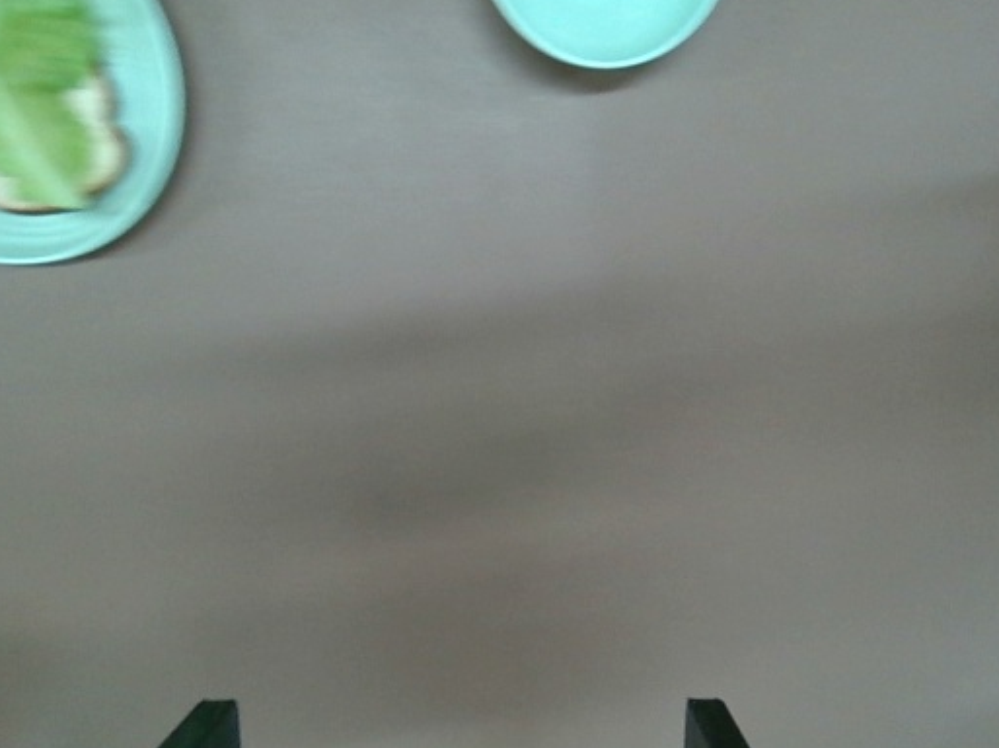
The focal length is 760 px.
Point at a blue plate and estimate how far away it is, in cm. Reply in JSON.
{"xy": [598, 12], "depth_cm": 43.9}
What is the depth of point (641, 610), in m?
0.573
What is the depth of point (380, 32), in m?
0.442
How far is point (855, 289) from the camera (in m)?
0.515
